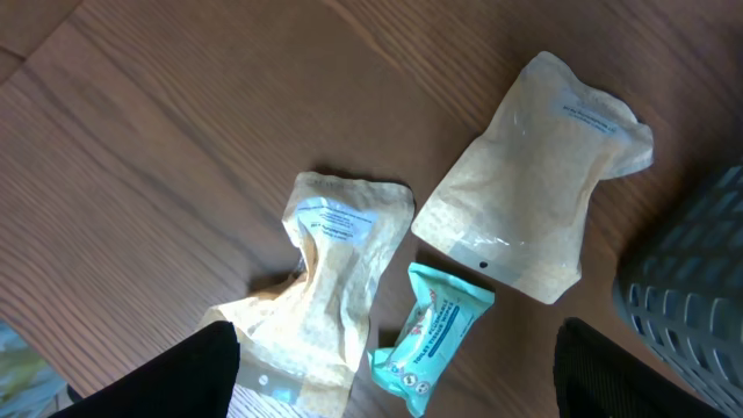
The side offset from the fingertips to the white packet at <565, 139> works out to 6.6 in right.
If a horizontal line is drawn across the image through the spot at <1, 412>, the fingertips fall above it.
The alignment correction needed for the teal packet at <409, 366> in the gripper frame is 1.2 in right and 7.5 in down.
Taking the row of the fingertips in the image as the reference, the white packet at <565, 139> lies above it.
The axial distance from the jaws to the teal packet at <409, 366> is 6.3 in.
